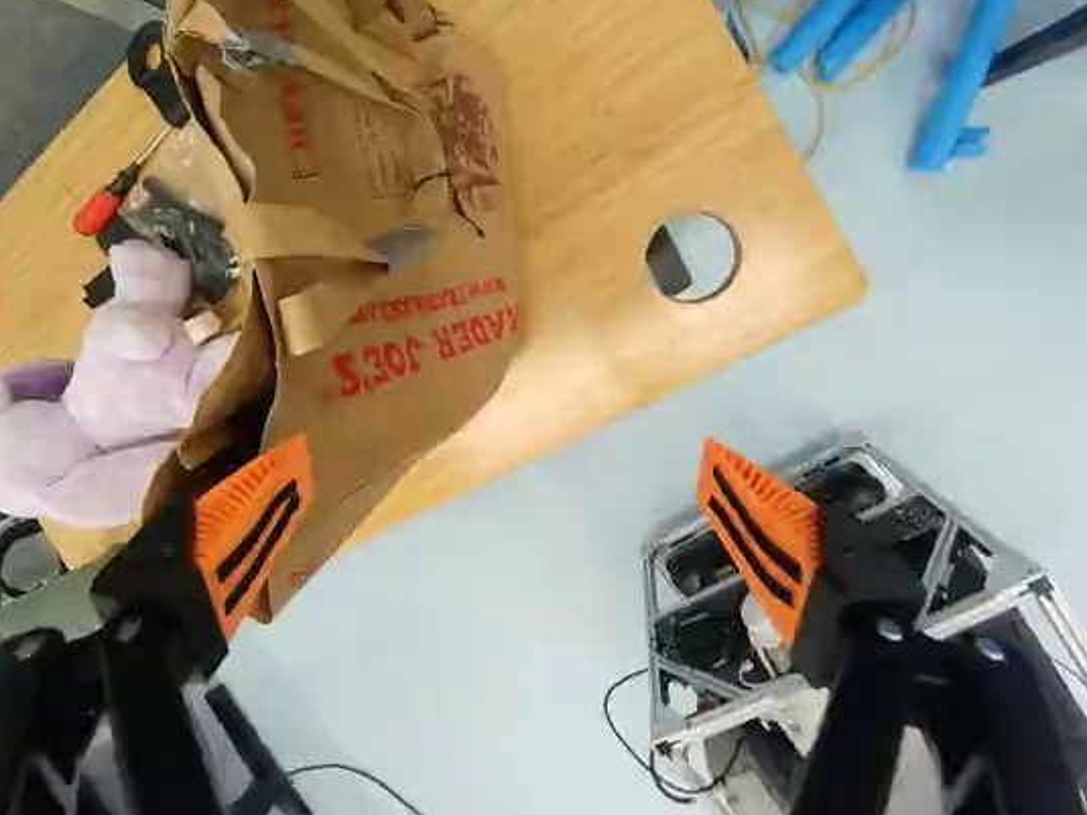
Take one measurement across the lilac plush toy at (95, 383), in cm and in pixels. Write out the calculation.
Physical size ≈ 28.3 cm
Edge pixels: (21, 515), (170, 253)
Size in pixels = sqrt((170 - 21)^2 + (515 - 253)^2) = 301 px
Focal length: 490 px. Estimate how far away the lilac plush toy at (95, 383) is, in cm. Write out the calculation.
Distance from the camera = focal length * physical size / size in pixels = 490 * 28.3 / 301 = 46.1 cm
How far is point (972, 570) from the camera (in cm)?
65.1
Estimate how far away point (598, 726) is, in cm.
137.5
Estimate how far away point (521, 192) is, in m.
0.46
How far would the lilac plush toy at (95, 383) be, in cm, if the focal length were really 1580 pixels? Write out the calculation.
Distance from the camera = focal length * physical size / size in pixels = 1580 * 28.3 / 301 = 148.6 cm
